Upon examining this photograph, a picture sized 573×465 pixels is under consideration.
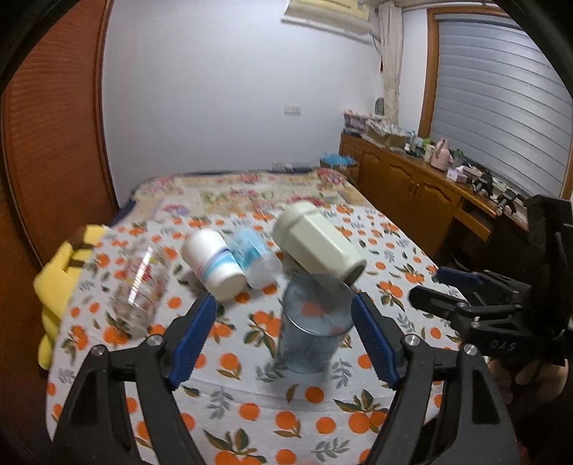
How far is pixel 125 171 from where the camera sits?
5.828 ft

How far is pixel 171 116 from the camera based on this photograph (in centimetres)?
164.9

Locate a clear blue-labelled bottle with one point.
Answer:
(254,258)

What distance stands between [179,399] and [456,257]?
1760 mm

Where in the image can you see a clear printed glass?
[141, 286]

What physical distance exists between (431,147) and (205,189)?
171.2 cm

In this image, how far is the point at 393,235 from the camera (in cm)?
46.3

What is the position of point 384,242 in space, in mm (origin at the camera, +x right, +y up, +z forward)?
(214, -9, 440)

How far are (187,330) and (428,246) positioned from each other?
1.678m

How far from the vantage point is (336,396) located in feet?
0.613

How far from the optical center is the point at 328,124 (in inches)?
84.42

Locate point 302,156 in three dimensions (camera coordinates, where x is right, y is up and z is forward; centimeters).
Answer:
(19.2, 89.0, 229.8)

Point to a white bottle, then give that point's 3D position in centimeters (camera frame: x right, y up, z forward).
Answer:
(214,263), at (-8.8, -3.1, 26.5)

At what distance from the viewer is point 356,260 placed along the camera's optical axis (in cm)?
27.4

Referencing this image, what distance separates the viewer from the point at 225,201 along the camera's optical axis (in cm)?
109.0

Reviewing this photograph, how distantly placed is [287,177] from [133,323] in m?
1.352

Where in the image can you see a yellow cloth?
(59, 286)

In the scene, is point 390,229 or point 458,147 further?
point 458,147

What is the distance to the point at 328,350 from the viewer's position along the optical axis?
170mm

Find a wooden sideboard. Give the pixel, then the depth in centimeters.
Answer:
(411, 182), 142.8 centimeters

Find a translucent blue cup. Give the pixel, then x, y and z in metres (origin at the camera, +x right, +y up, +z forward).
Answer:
(313, 323), at (0.021, -0.065, 0.158)

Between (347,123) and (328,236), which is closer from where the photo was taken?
(328,236)
